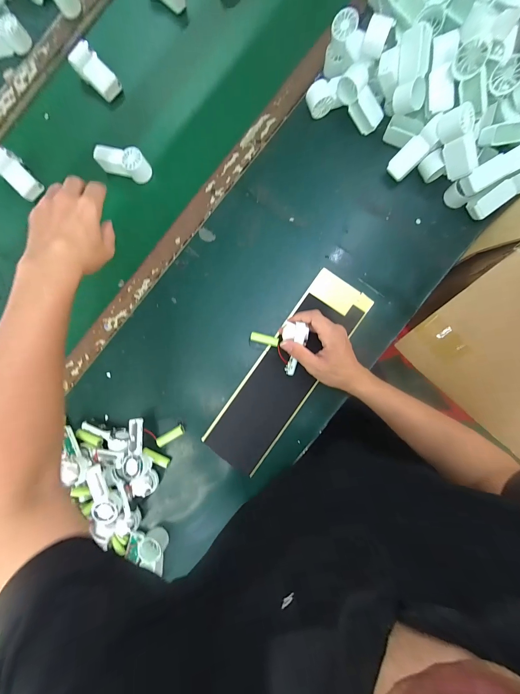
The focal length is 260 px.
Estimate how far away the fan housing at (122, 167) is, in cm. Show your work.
Edges: (93, 150), (152, 171)
Physical span ≈ 11.5 cm
Span in pixels = √((152 - 93)² + (171 - 150)²) = 63 px
Depth = focal length · physical span / span in pixels = 260 · 11.5 / 63 = 47.5 cm
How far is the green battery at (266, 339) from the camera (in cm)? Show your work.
Edges: (249, 336), (279, 342)
Physical span ≈ 5.2 cm
Span in pixels = √((279 - 249)² + (342 - 336)²) = 31 px
Depth = focal length · physical span / span in pixels = 260 · 5.2 / 31 = 43.6 cm
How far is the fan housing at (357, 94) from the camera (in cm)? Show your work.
Edges: (350, 65), (369, 134)
Physical span ≈ 12.1 cm
Span in pixels = √((369 - 350)² + (134 - 65)²) = 72 px
Depth = focal length · physical span / span in pixels = 260 · 12.1 / 72 = 43.7 cm
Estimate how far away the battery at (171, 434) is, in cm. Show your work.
Edges: (156, 444), (184, 427)
Physical span ≈ 5.8 cm
Span in pixels = √((184 - 156)² + (444 - 427)²) = 33 px
Depth = focal length · physical span / span in pixels = 260 · 5.8 / 33 = 45.7 cm
